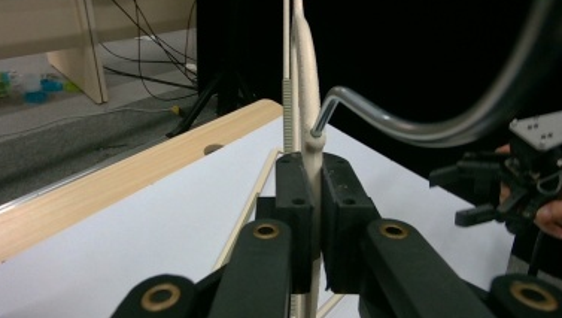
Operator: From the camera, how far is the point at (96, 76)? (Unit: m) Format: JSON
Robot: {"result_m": 1.650}
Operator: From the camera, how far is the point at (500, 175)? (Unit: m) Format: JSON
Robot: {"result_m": 0.402}
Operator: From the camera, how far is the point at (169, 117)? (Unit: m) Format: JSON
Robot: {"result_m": 1.770}
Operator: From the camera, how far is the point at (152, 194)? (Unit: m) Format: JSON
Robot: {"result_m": 0.498}
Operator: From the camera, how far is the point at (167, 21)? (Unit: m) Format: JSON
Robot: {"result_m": 1.789}
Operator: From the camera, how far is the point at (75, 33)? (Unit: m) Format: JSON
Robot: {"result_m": 1.477}
